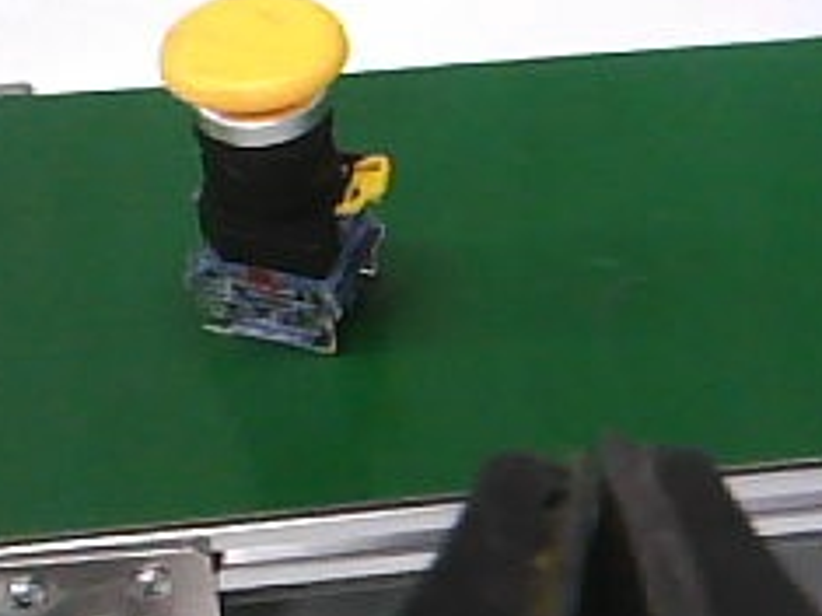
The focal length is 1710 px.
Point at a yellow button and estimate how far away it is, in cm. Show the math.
Position in the image: (253, 54)
Edges: (162, 54), (348, 54)
Size in the image = 348 - 162 = 186 px
True size ≈ 3.6 cm
Depth = focal length · true size / size in the image = 1710 · 3.6 / 186 = 33.1 cm
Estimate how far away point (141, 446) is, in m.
0.359
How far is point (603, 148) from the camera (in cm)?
43.7
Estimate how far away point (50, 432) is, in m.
0.362
